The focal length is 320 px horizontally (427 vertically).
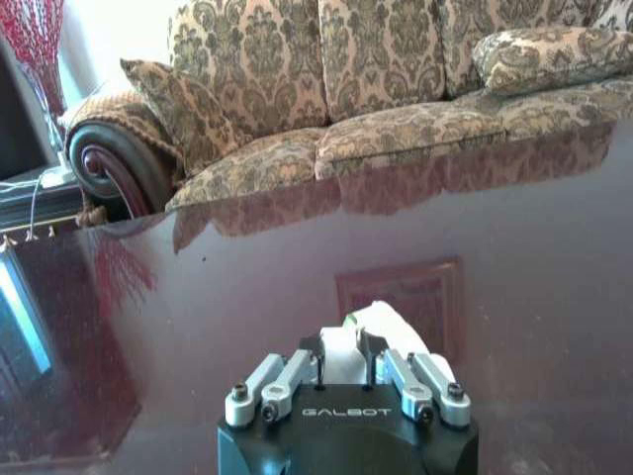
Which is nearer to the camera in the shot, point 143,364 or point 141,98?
point 143,364

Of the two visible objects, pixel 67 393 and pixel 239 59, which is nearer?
pixel 67 393

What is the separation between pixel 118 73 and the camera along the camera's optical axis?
1.860 metres

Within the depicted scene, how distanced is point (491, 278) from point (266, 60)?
140.1 cm

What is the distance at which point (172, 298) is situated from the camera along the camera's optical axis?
396mm

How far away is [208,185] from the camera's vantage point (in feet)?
3.481

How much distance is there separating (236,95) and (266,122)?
17.0cm

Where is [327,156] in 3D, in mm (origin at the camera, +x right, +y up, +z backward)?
(22, 199, -982)

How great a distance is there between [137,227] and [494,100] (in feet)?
3.719

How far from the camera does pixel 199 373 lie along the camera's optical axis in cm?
28.3

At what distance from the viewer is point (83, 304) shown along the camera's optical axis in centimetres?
43.2

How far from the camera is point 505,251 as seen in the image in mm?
339

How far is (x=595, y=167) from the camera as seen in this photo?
1.510ft

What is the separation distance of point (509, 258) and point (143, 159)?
1122 mm

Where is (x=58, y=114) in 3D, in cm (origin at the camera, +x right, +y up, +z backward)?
(-146.8, 54.5, -178.0)

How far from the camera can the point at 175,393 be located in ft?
0.885

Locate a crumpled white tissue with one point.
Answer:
(382,331)
